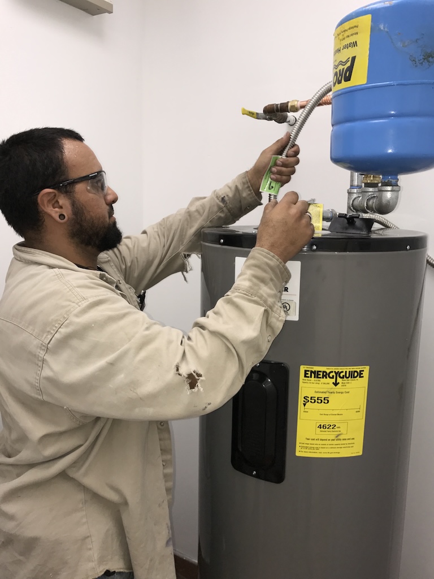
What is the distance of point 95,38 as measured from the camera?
4.44 feet

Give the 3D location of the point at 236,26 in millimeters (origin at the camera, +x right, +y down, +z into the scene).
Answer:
(55, -745, 1312)

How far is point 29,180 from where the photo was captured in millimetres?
856

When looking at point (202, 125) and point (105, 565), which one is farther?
point (202, 125)

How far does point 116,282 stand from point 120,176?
648 mm

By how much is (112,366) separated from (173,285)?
90cm

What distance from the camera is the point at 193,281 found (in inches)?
60.7

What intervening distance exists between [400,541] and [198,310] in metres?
0.87

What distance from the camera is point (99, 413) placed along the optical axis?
0.74 meters

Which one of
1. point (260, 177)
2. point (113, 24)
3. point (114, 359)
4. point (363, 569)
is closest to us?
point (114, 359)

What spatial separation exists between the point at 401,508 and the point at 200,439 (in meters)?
0.43

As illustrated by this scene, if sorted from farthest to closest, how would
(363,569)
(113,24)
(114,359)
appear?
1. (113,24)
2. (363,569)
3. (114,359)

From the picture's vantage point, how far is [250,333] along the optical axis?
72 centimetres

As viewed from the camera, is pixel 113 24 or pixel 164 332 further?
pixel 113 24

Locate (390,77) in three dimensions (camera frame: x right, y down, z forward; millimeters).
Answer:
(250, -305, 667)

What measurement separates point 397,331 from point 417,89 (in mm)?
379

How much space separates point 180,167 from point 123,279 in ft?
1.75

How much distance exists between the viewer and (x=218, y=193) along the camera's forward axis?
43.9 inches

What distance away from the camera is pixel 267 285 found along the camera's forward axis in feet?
2.40

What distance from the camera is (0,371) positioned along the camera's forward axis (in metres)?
0.85

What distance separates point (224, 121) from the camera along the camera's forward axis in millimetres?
1384

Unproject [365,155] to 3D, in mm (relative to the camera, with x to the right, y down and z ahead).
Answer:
(224, -202, 696)

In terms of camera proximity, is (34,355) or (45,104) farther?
(45,104)
